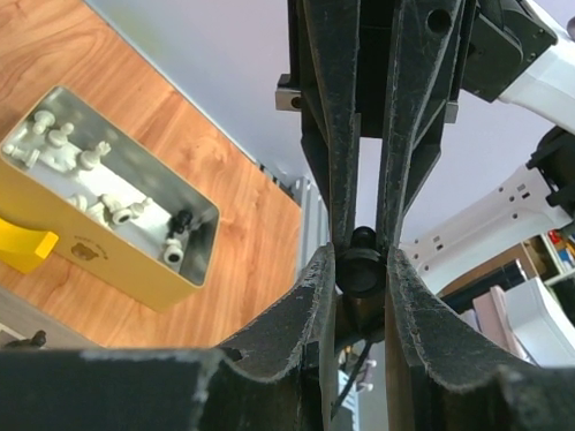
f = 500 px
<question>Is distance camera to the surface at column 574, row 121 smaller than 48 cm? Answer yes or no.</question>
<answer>Yes</answer>
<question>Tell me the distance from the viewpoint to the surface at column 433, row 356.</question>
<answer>7.0 cm</answer>
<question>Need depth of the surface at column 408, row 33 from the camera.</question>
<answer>15.3 cm</answer>
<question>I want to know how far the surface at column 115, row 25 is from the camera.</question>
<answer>74.0 cm</answer>
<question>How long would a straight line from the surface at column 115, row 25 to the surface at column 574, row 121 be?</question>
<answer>63.2 cm</answer>
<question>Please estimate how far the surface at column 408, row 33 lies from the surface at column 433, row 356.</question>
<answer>11.6 cm</answer>
